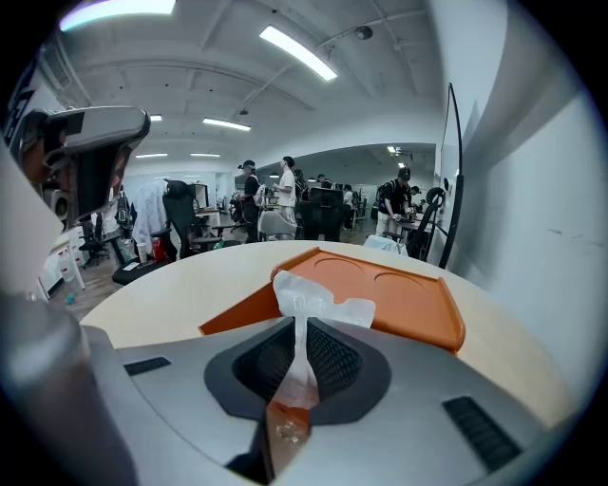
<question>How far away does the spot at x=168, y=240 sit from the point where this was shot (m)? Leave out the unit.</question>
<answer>1.10</answer>
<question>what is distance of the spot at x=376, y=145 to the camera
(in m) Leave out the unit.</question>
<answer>2.29</answer>
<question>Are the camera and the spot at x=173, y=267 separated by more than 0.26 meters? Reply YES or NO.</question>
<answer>YES</answer>
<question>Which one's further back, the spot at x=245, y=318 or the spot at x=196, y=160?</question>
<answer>spot at x=196, y=160</answer>
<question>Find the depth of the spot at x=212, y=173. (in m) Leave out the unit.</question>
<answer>5.13</answer>
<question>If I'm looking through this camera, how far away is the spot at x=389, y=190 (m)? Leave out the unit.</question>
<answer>1.85</answer>
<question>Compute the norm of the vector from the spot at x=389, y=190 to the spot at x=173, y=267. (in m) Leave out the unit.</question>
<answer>2.45</answer>
